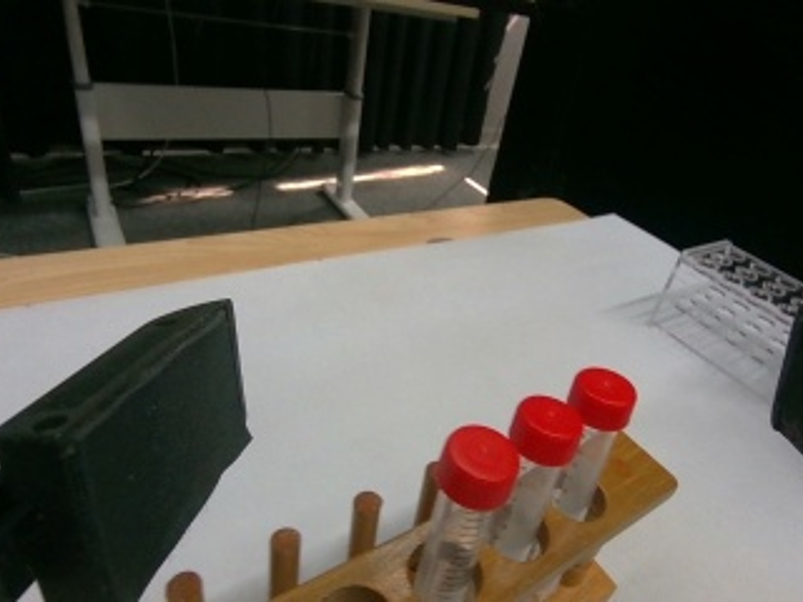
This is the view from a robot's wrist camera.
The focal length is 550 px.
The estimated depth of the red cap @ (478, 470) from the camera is 137 millimeters.
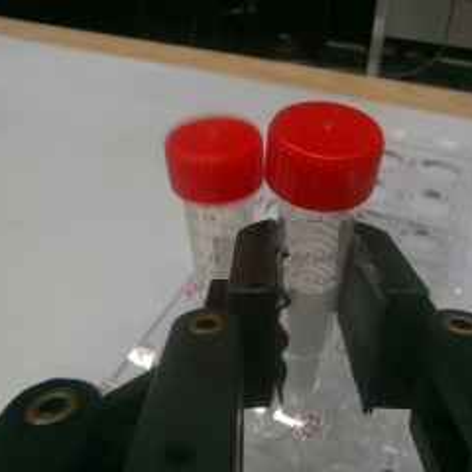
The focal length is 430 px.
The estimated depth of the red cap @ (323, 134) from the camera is 63 millimeters.
